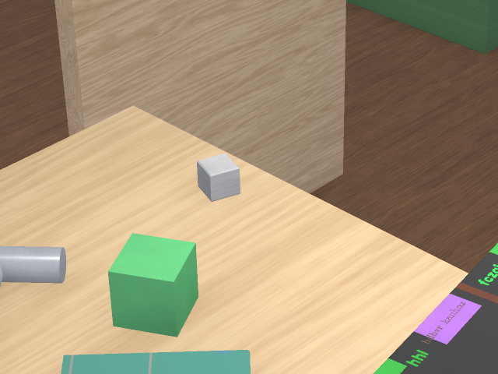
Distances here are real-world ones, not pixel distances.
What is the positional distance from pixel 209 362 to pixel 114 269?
97mm

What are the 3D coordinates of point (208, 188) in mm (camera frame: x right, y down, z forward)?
(-33, 2, 1117)

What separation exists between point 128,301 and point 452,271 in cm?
24.7

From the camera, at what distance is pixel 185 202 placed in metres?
1.119

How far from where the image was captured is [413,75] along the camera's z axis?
292.6 cm

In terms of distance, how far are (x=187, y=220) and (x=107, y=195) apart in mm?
77

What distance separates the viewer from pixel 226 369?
0.920 metres

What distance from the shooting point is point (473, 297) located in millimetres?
654

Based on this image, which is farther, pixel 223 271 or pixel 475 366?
pixel 223 271

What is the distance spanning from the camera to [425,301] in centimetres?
100.3

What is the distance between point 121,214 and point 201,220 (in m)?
0.066

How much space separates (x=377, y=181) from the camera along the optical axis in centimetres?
257.5

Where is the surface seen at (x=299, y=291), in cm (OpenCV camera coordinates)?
(3.7, 7.7, 101.6)

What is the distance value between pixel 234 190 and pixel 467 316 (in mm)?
498

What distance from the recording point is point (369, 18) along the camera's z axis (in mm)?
3163

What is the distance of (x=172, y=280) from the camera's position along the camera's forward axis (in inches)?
37.35

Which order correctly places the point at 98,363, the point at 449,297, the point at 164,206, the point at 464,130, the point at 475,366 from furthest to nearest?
the point at 464,130, the point at 164,206, the point at 98,363, the point at 449,297, the point at 475,366

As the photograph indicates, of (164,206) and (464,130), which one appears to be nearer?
(164,206)

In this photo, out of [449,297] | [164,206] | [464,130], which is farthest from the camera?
[464,130]

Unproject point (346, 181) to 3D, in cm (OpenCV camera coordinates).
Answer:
(18.3, -1.1, 258.0)

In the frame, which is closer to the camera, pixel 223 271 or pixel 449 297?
pixel 449 297

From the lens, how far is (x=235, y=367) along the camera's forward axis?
3.025 feet

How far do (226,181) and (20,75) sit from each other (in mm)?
1925
